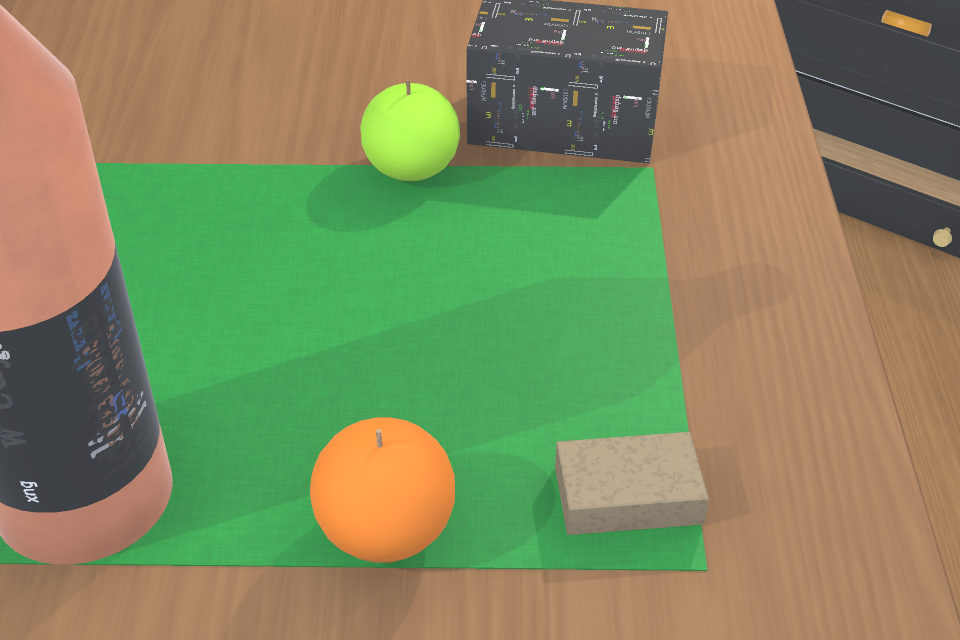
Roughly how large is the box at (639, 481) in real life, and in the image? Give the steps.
True size ≈ 7.0 cm
Edges: (559, 488), (702, 477)
Size in the image = √((702 - 559)² + (488 - 477)²) = 143 px
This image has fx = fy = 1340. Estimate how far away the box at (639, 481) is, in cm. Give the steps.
Depth = focal length × true size / size in the image = 1340 × 7.0 / 143 = 65.6 cm
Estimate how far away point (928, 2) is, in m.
1.829
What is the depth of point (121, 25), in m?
0.986
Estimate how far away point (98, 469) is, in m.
0.603
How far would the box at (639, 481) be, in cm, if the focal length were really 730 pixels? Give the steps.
Depth = focal length × true size / size in the image = 730 × 7.0 / 143 = 35.7 cm
